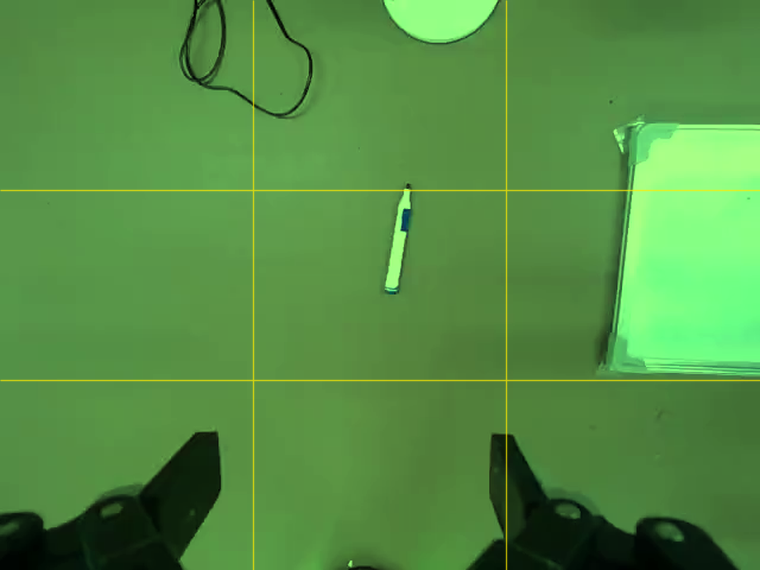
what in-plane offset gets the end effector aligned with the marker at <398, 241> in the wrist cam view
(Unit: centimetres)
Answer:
right: 2.1 cm and up: 5.9 cm
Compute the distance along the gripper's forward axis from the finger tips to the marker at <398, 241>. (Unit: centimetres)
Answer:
42.3 cm
